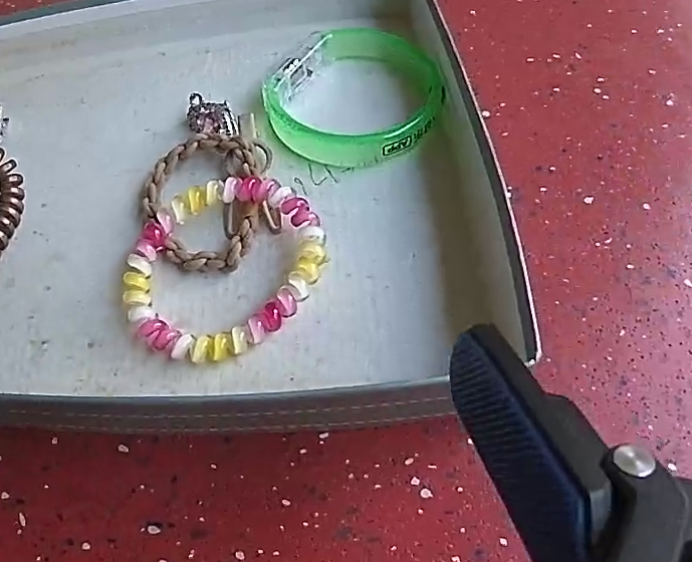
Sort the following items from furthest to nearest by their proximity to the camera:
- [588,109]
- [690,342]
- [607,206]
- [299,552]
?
[588,109] → [607,206] → [690,342] → [299,552]

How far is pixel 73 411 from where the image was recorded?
164 mm

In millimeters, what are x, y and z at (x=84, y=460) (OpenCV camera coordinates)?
(-82, 62, 184)

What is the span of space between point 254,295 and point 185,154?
2.76 inches

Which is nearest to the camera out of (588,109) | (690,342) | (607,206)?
(690,342)

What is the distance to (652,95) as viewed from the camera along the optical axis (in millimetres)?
255

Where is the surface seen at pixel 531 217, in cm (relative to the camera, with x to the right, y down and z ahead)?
(7.1, -2.2, 22.6)

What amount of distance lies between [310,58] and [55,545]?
217mm

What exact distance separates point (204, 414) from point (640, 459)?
0.390ft

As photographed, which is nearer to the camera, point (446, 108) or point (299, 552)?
point (299, 552)

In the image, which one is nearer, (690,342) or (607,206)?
(690,342)

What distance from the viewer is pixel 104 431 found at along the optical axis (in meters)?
0.182

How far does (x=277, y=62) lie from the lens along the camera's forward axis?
0.899 feet

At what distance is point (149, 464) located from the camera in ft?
0.604

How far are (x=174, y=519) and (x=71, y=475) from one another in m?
0.038

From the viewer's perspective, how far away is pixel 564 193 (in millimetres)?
231

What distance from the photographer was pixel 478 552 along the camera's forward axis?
0.547 ft

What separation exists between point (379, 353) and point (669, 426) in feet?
0.335

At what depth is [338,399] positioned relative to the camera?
0.526ft

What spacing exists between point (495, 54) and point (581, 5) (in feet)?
0.231

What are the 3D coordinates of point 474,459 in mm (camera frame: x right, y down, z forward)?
(41, 55, 182)

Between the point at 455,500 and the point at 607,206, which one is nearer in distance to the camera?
the point at 455,500

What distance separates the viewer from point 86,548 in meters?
0.169
